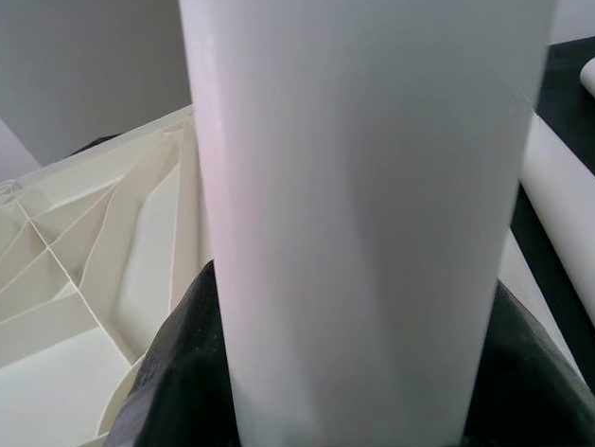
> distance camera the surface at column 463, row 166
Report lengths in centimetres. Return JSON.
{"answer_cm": 5.1}
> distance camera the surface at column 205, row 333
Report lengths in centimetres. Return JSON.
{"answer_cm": 6.1}
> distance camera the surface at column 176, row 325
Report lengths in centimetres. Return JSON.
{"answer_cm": 6.3}
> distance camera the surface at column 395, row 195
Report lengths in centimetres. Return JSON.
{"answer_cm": 5.1}
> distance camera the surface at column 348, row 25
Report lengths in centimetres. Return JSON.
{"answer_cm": 4.3}
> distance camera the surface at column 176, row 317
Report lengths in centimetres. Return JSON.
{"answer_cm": 6.5}
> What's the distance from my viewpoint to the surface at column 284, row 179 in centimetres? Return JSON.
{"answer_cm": 5.1}
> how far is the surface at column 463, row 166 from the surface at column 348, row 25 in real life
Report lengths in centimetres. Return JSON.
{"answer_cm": 2.3}
